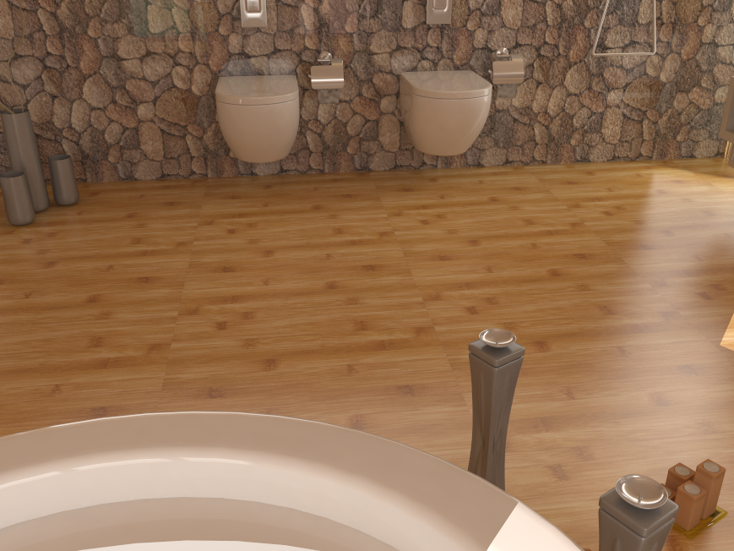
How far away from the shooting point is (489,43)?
12.2 feet

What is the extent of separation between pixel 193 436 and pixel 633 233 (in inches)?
107

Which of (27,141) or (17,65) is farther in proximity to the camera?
(17,65)

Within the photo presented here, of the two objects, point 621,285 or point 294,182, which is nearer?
point 621,285

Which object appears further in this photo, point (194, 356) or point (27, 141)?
point (27, 141)

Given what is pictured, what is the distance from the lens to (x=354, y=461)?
2.45 feet

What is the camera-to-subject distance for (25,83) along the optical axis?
3530mm

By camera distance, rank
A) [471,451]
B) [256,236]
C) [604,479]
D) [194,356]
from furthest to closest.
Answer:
1. [256,236]
2. [194,356]
3. [604,479]
4. [471,451]

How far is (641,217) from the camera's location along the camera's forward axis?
332 centimetres

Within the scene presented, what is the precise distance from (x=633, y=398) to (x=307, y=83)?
2.32 metres

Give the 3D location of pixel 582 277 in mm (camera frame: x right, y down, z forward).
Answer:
(793, 8, 2757)

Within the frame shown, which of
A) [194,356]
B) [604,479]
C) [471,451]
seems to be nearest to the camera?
[471,451]

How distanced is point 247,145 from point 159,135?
0.61 metres

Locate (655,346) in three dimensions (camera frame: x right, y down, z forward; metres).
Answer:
(0.89, 0.22, 2.30)

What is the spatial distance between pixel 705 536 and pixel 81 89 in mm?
3216

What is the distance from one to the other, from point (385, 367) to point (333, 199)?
1.50m

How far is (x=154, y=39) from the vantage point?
3.52 meters

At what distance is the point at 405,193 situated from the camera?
363cm

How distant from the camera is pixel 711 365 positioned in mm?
2206

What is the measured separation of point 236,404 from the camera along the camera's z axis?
6.67ft

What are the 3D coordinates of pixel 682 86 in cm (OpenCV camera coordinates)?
(165, -99, 394)

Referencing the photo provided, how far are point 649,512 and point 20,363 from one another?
6.12 feet

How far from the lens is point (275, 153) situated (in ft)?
11.3
